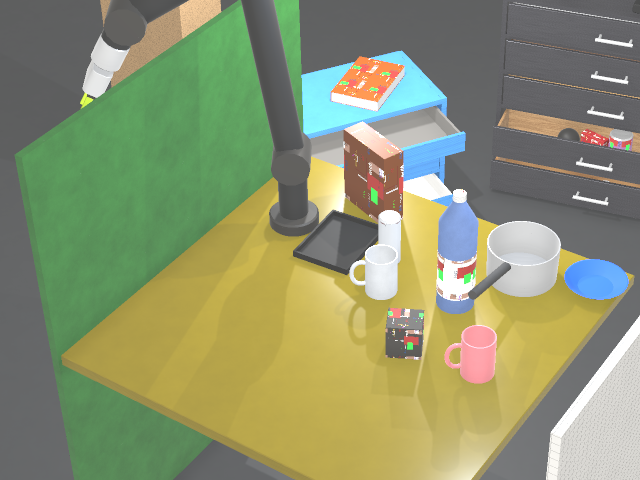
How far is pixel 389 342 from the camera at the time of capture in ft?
10.552

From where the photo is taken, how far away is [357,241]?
3573mm

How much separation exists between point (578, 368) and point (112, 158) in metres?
1.652

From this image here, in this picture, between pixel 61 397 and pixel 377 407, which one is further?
pixel 61 397

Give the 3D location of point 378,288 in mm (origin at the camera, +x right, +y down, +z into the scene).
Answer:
(135, 112, 3381)

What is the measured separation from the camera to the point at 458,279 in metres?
3.292

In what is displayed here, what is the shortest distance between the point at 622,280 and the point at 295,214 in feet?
2.624

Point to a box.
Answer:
[404,333]

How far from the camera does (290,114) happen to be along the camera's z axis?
3417 mm

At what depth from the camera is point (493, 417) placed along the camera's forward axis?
121.67 inches

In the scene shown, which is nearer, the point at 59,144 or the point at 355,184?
the point at 59,144

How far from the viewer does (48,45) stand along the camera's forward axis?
5715mm

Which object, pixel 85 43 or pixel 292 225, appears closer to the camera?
pixel 292 225

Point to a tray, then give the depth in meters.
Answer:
(338, 242), 3.572 meters

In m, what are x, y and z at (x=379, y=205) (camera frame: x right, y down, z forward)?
(0.146, -0.085, 3.594)

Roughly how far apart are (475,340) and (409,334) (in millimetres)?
144

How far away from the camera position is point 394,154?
3507 millimetres

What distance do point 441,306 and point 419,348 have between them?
0.589 ft

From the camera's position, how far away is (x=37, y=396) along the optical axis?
13.639 ft
